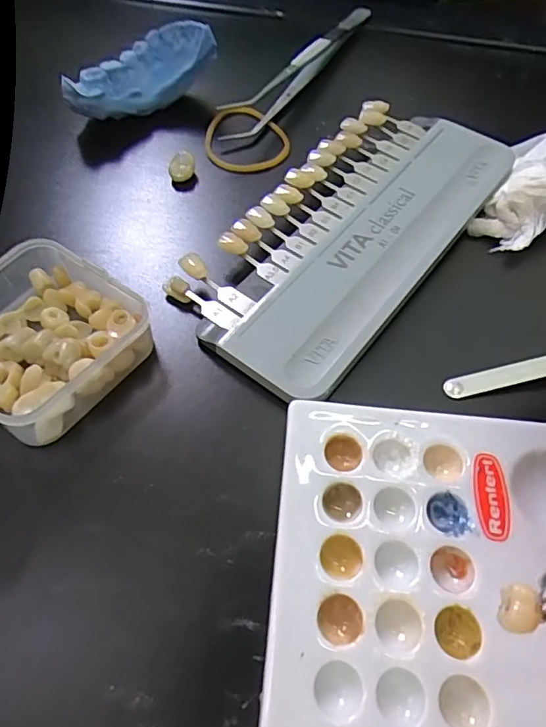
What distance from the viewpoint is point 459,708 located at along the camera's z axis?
0.110 meters

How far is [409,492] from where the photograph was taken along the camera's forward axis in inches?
5.31

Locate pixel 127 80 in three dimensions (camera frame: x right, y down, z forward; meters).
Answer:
(-0.065, -0.127, 0.232)

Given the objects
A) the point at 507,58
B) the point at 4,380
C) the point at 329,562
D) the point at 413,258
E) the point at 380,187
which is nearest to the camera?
the point at 329,562

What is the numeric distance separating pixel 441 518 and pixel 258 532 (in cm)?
4.9

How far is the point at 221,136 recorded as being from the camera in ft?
0.759

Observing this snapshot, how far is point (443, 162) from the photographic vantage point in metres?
0.210

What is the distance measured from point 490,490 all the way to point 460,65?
0.254 meters

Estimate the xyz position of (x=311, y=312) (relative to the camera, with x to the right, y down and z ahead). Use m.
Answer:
(0.013, -0.017, 0.172)

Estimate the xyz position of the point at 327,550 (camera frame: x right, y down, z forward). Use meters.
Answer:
(0.014, 0.047, 0.129)

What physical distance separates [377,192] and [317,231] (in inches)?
1.21

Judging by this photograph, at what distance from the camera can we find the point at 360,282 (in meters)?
0.176

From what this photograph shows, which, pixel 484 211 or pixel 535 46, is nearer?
pixel 484 211

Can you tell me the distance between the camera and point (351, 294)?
0.174m

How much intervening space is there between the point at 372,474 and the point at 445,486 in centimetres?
1.9

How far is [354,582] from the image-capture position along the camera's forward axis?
0.122m

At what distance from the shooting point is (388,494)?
0.442ft

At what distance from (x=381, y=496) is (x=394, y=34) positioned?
26.7 centimetres

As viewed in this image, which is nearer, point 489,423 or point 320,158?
point 489,423

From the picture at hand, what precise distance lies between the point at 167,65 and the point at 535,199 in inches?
6.74

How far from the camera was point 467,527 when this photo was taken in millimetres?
130

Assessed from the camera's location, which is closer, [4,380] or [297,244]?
[4,380]

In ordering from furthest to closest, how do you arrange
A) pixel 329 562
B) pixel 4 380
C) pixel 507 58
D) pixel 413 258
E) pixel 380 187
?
pixel 507 58
pixel 380 187
pixel 413 258
pixel 4 380
pixel 329 562
